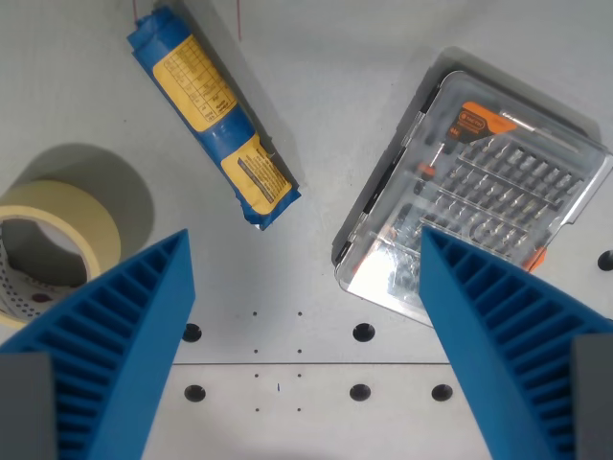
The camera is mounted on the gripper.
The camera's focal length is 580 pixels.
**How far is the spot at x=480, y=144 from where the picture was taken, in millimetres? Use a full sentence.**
In this image, the depth of the spot at x=480, y=144 is roughly 386 millimeters.

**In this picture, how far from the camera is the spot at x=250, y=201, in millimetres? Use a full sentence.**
In camera coordinates, the spot at x=250, y=201 has a depth of 394 millimeters.

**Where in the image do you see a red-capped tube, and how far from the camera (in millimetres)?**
I'd need a view that shows the red-capped tube, and this one doesn't.

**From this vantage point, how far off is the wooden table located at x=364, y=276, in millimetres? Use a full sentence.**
I can't find the wooden table in this picture.

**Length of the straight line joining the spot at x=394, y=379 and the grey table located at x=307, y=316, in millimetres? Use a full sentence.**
The distance of the spot at x=394, y=379 from the grey table located at x=307, y=316 is about 95 millimeters.

